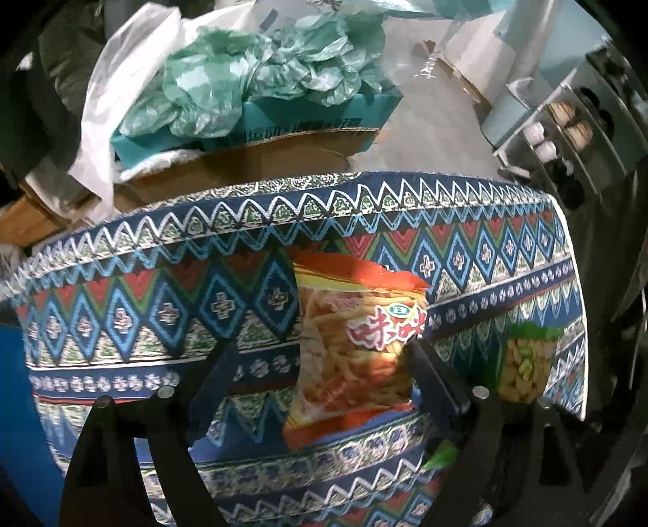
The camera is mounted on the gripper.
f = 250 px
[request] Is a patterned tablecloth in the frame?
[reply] yes
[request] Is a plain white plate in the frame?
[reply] no
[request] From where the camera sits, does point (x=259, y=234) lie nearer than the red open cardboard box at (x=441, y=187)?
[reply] not in this picture
